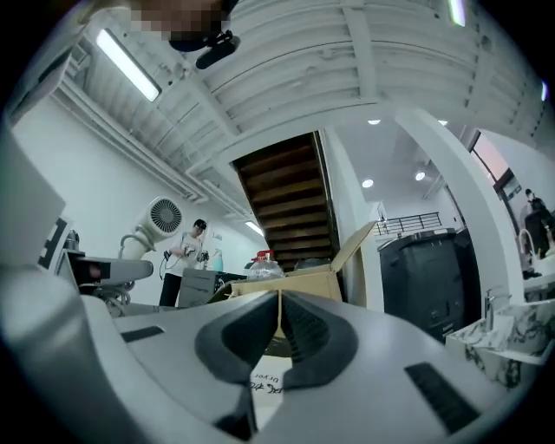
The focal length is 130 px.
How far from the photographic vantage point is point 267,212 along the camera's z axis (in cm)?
222.3

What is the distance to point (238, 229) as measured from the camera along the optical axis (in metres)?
3.696

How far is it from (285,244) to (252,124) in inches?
83.08

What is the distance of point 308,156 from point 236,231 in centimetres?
278.2

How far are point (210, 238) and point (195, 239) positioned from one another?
111.2cm

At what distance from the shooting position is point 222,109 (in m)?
1.199

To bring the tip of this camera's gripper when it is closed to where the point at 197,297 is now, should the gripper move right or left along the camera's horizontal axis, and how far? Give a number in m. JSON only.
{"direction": "left", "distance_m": 0.662}

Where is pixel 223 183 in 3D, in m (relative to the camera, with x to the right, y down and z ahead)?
(-1.103, -0.791, 2.339)

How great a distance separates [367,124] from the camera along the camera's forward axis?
225.3cm

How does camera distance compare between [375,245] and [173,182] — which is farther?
[173,182]

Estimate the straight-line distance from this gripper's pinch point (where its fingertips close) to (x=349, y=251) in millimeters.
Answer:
481

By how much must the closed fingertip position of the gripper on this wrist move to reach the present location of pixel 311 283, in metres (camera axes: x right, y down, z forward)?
(0.129, 0.178, 0.374)

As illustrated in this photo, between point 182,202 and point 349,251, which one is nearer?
point 349,251

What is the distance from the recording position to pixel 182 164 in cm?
190.2

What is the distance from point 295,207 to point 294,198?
160 millimetres

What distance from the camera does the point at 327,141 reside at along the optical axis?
1382 millimetres

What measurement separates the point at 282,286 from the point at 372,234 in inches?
23.15

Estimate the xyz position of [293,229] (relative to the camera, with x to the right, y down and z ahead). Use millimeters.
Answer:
(239, 92, 2384)

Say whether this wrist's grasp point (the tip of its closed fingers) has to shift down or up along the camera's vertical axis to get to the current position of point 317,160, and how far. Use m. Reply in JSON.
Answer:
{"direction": "up", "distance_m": 0.912}

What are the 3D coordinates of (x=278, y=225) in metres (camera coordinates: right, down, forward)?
(-0.031, 0.027, 2.298)

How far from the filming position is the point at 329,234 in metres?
2.156

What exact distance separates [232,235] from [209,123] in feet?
8.872

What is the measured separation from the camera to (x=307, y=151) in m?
1.593

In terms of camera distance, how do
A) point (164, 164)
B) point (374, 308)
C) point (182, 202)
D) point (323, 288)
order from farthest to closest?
point (182, 202), point (164, 164), point (374, 308), point (323, 288)

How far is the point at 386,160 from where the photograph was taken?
304.7cm

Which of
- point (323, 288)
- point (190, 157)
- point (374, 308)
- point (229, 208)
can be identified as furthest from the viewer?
point (229, 208)

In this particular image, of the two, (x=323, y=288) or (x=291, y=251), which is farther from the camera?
(x=291, y=251)
